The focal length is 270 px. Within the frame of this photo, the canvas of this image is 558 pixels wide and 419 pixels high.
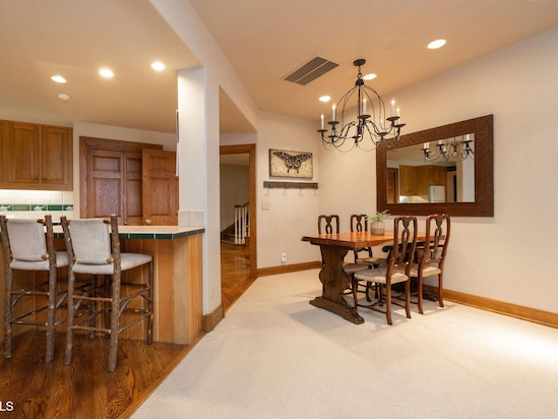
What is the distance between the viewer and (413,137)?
3597mm

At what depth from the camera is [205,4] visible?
204 cm

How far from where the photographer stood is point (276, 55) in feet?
9.14

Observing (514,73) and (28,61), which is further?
(514,73)

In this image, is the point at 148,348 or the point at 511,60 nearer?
the point at 148,348

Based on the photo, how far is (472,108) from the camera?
10.1 feet

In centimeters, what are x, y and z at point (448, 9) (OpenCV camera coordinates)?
(136, -161, 224)

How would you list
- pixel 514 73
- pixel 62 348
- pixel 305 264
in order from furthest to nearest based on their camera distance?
pixel 305 264
pixel 514 73
pixel 62 348

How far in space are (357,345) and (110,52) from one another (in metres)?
3.05

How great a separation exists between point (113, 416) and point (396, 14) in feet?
10.9

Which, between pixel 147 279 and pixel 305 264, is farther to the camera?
pixel 305 264

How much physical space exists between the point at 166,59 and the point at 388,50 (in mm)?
2157

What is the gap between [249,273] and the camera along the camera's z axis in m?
4.35

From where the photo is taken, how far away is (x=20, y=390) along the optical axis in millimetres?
1470

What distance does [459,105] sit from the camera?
3167 millimetres

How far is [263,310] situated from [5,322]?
207cm

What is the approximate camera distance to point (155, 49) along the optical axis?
80.5 inches

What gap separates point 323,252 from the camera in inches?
116

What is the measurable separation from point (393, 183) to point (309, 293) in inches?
75.1

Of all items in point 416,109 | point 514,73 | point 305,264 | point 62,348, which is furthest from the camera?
point 305,264

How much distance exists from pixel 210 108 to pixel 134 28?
31.6 inches

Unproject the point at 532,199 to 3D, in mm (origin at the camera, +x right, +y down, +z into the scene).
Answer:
(2371, -92, 2665)

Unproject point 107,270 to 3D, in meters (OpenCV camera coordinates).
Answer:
(-1.13, 0.39, 1.70)
